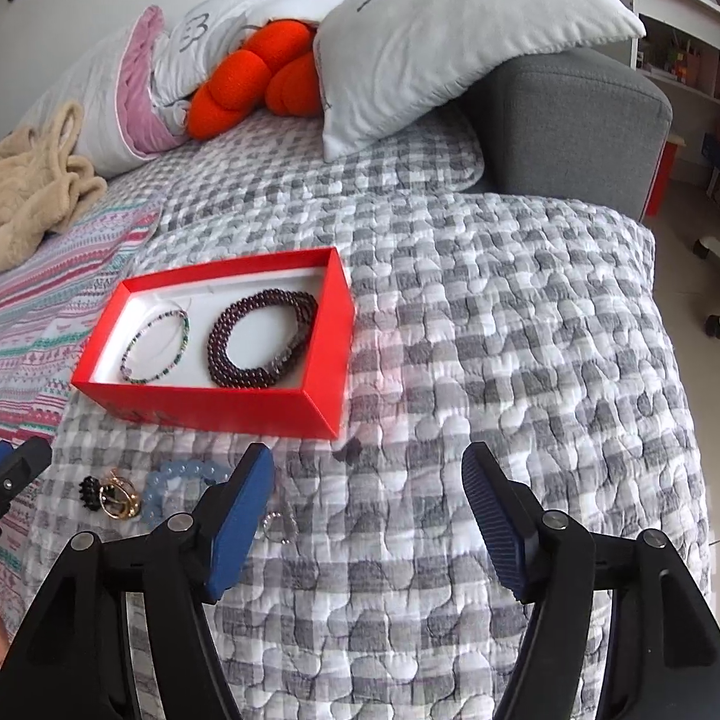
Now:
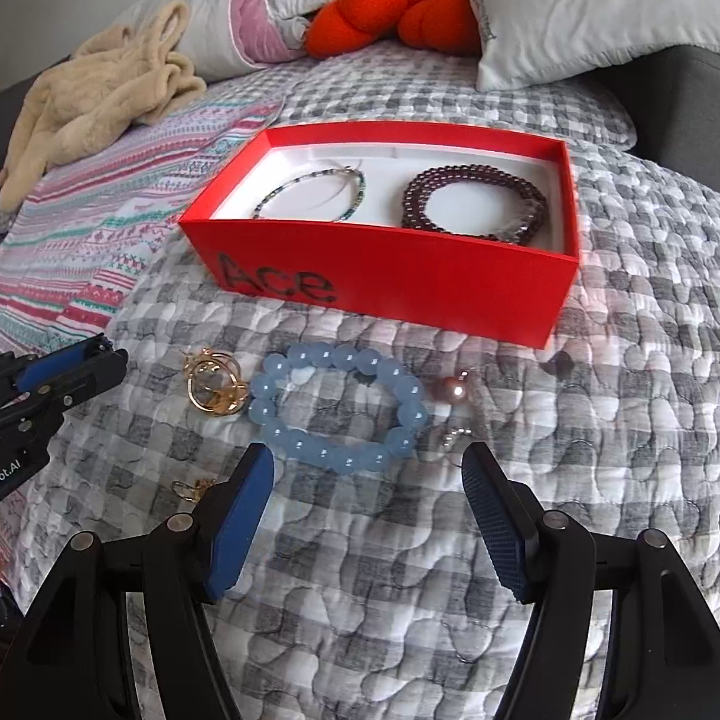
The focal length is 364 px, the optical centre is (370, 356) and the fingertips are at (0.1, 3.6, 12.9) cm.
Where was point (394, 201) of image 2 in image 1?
[205, 343]
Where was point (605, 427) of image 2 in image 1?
[391, 498]
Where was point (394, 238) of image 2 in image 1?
[193, 395]
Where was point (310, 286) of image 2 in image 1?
[166, 417]
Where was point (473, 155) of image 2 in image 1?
[265, 279]
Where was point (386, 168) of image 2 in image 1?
[207, 303]
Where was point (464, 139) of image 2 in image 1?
[257, 266]
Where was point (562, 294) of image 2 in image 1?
[314, 412]
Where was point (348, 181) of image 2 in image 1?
[180, 323]
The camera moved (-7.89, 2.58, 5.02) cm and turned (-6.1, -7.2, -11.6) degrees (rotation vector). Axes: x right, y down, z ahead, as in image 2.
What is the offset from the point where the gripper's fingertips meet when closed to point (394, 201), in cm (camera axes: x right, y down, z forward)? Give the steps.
Match in image 1: (205, 343)
Lens distortion: too large to triangulate
Depth ≈ 16.4 cm
Right of the camera ≈ 1.2 cm
Down from the camera ≈ -7.5 cm
From the fingertips = (right, down, depth) - fingertips = (1.2, -7.5, 16.4) - (0.1, 3.6, 12.9) = (1.1, -11.1, 3.5) cm
Would the fingertips close on that exact spot? no
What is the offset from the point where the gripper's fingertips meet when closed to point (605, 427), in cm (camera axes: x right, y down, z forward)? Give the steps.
Match in image 1: (391, 498)
Lens distortion: too large to triangulate
Depth ≈ 12.8 cm
Right of the camera ≈ 9.9 cm
Down from the camera ≈ 3.0 cm
From the fingertips = (right, down, depth) - fingertips = (9.9, 3.0, 12.8) - (0.1, 3.6, 12.9) = (9.8, -0.6, -0.1) cm
Would the fingertips close on that exact spot? no
